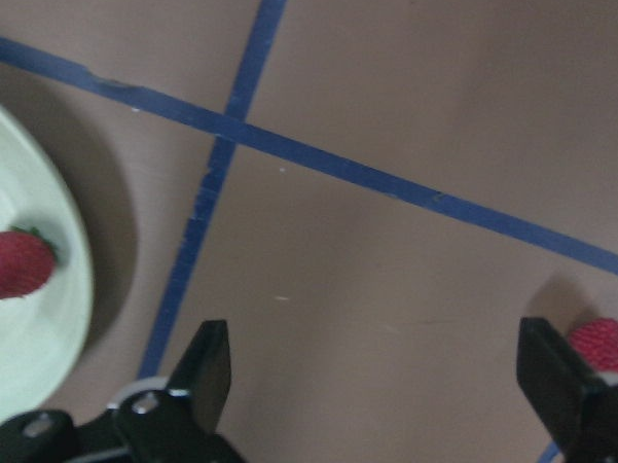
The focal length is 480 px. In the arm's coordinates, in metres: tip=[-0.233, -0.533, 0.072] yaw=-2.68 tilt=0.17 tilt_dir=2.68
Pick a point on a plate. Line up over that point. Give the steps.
Plate: at (44, 324)
Spot straight below the gripper: (347, 241)
Error right in the image ≈ -0.144 m
Error up in the image ≈ -0.032 m
Image right, in the arm's axes = (cos(yaw), sin(yaw)) = (cos(-2.68), sin(-2.68)) = (-0.895, -0.445)
Image up, in the arm's axes = (-sin(yaw), cos(yaw)) = (0.445, -0.895)
Move = error right × image right + error up × image up = -0.144 × (-0.895, -0.445) + (-0.032) × (0.445, -0.895) = (0.115, 0.093) m
Goal = tip + move = (-0.233, -0.533) + (0.115, 0.093) = (-0.118, -0.440) m
Distance to move = √(0.115² + 0.093²) = 0.148 m
Lined up already (within 0.02 m)? 0.148 ≥ 0.02, so no
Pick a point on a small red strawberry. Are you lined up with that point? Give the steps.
Small red strawberry: at (602, 342)
Spot straight below the gripper: (347, 241)
Error right in the image ≈ 0.120 m
Error up in the image ≈ -0.048 m
Image right, in the arm's axes = (cos(yaw), sin(yaw)) = (cos(-2.68), sin(-2.68)) = (-0.895, -0.445)
Image up, in the arm's axes = (-sin(yaw), cos(yaw)) = (0.445, -0.895)
Move = error right × image right + error up × image up = 0.120 × (-0.895, -0.445) + (-0.048) × (0.445, -0.895) = (-0.129, -0.010) m
Goal = tip + move = (-0.233, -0.533) + (-0.129, -0.010) = (-0.362, -0.543) m
Distance to move = √((-0.129)² + (-0.010)²) = 0.129 m
Lined up (within 0.02 m)? 0.129 ≥ 0.02, so no
